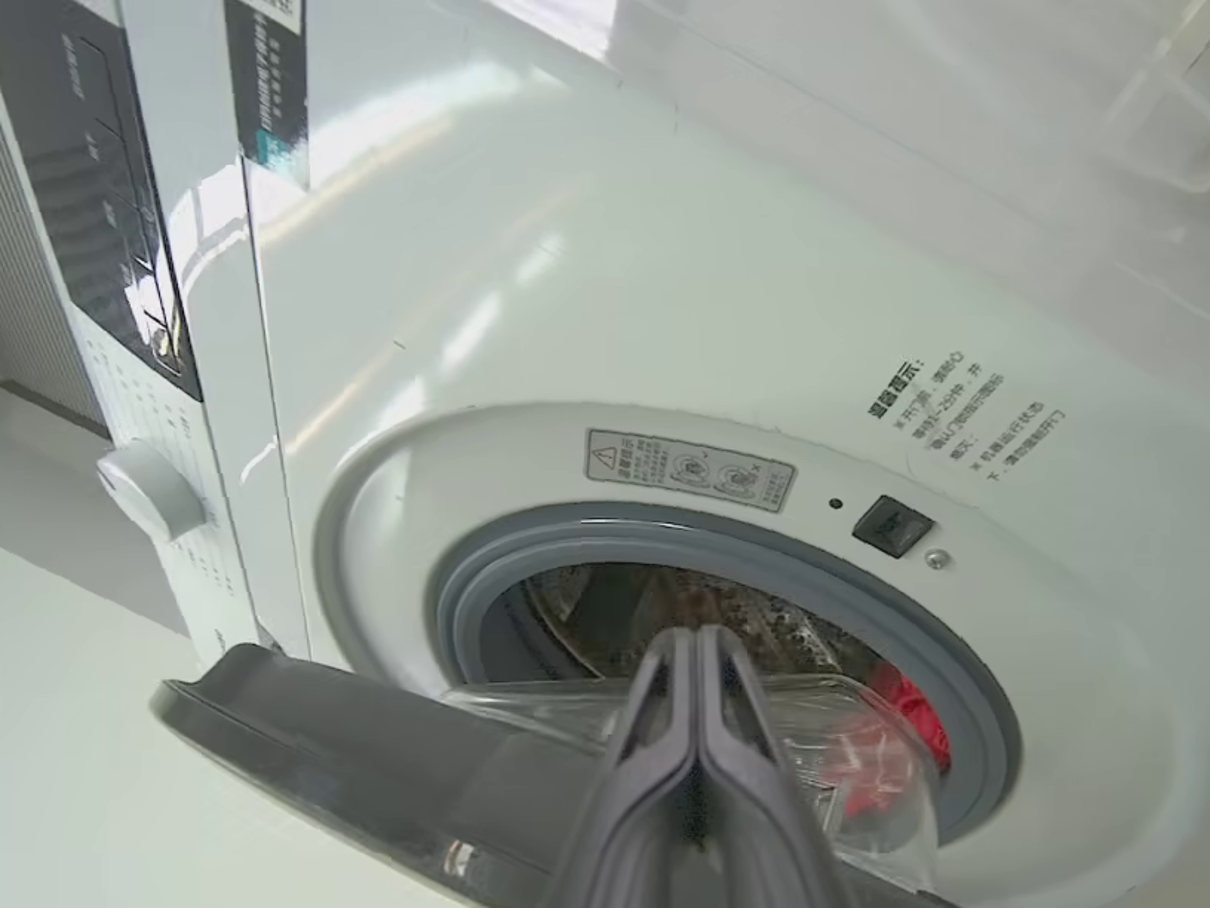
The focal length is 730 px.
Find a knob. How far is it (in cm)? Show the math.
Location: (150, 488)
Edge pixels: (115, 449), (185, 532)
Apparent size = sqrt((185 - 115)^2 + (532 - 449)^2) = 109 px
True size: about 5.1 cm
Depth = focal length * true size / apparent size = 730 * 5.1 / 109 = 34.2 cm
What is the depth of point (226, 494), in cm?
35.9
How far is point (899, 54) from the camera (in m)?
0.166
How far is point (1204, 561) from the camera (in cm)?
20.0
